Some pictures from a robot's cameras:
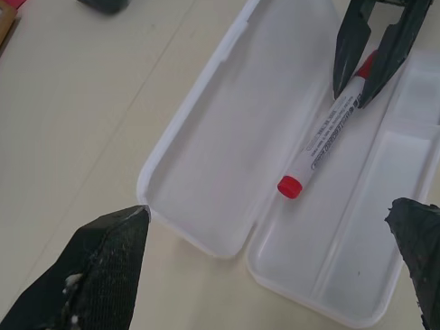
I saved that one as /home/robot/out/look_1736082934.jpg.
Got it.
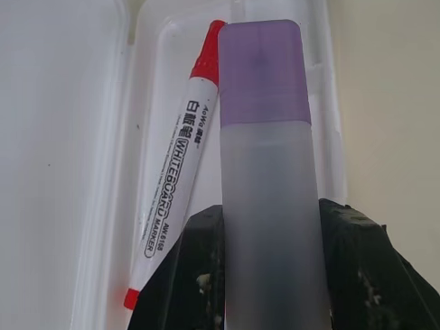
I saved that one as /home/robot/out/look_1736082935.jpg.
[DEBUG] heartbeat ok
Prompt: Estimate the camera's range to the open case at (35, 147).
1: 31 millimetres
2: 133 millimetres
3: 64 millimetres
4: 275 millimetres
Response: 2

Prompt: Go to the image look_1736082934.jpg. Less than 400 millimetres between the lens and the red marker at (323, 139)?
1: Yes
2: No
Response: 1

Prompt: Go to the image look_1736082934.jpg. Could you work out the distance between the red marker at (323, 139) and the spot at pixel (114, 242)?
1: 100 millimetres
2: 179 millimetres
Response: 2

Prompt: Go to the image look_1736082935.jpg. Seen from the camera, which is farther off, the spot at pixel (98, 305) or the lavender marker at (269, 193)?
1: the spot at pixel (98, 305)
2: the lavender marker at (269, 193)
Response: 1

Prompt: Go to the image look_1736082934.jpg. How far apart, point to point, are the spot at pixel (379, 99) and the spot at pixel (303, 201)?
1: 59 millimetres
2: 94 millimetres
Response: 2

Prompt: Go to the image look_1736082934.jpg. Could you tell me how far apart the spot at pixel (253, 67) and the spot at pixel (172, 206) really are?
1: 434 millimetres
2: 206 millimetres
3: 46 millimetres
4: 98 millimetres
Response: 4

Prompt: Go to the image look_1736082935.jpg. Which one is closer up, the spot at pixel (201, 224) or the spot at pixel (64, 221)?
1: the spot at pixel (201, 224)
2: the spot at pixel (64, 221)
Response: 1

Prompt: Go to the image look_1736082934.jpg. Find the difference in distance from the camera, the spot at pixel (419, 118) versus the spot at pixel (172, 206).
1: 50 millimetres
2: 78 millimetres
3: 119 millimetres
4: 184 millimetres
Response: 1

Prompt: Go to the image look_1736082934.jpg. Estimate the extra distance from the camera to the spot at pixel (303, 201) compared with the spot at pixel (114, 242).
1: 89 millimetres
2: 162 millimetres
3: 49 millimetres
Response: 2

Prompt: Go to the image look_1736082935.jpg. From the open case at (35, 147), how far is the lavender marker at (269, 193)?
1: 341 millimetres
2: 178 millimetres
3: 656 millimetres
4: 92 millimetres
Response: 4

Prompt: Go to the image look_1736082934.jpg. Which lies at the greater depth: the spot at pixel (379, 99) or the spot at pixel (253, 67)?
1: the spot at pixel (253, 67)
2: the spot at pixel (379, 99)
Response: 2

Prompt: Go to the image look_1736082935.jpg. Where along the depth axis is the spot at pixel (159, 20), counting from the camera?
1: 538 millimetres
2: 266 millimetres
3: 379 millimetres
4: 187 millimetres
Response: 4

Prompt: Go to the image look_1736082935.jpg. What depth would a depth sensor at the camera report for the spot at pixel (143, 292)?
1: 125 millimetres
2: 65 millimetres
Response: 2

